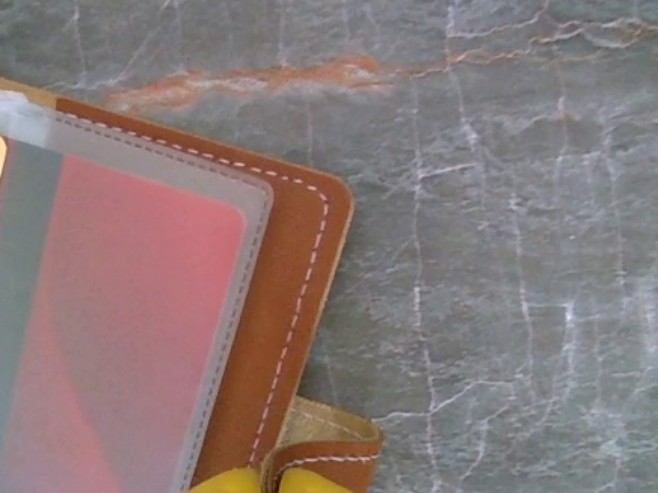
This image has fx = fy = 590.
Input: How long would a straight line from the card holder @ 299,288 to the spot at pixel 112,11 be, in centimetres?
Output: 6.2 cm
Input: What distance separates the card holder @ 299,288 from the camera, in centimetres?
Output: 10.2 cm
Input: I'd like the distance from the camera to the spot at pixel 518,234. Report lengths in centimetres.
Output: 10.8 cm
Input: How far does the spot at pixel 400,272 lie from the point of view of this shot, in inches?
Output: 4.3 in
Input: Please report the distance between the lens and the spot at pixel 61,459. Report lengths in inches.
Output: 4.2 in
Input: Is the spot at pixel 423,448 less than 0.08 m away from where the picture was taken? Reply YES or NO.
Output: NO
